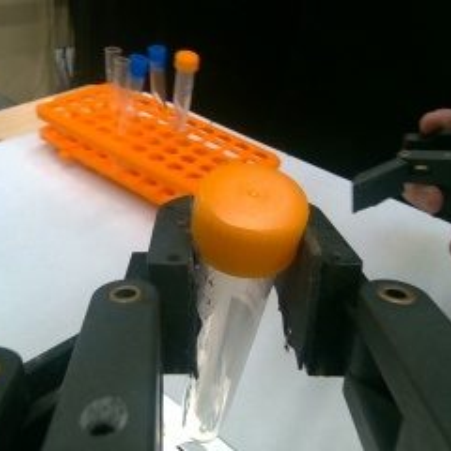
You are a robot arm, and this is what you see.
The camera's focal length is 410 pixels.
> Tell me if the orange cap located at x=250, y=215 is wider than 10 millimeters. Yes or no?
yes
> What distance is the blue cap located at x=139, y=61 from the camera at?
roughly 352 millimeters
